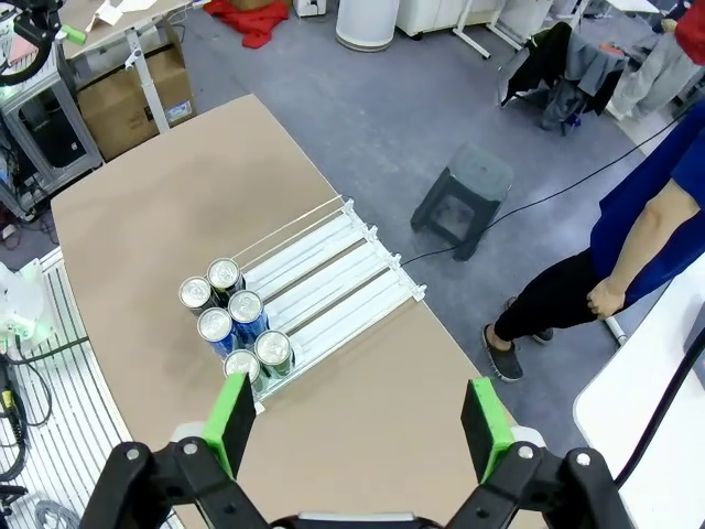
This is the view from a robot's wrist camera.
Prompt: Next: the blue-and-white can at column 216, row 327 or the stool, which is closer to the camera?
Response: The blue-and-white can.

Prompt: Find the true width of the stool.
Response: Roughly 27.5 centimeters.

